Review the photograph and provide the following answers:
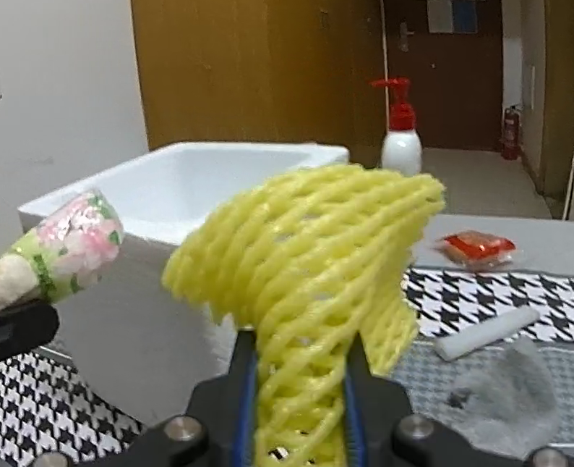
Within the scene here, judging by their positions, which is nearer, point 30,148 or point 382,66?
point 30,148

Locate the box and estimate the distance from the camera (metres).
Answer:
(181, 200), 0.394 metres

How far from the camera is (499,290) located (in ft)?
1.35

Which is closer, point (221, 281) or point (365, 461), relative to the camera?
point (365, 461)

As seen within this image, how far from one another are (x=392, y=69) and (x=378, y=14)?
1.737 ft

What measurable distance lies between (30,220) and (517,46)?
3.97m

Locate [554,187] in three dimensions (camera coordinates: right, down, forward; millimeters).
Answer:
(1763, -302, 2530)

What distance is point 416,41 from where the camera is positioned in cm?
351.6

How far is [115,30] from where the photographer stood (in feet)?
4.89

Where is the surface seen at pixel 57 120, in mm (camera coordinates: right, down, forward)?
(-769, -374, 1307)

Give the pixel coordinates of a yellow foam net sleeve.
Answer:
(312,272)

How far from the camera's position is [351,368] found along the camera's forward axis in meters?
0.10

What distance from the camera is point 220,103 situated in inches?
62.91

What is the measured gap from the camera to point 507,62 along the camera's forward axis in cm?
328.6

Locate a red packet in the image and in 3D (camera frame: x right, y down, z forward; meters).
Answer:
[478,247], at (0.210, 0.015, 0.453)

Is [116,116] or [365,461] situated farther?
[116,116]

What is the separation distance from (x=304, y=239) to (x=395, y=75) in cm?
398.2

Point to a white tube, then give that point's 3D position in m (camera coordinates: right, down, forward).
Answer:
(484, 331), at (0.168, 0.084, 0.345)

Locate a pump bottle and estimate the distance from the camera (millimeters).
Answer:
[400,139], 429 millimeters

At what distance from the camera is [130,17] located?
1552 mm

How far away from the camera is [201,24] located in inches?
58.53

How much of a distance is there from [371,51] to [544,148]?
1476 mm
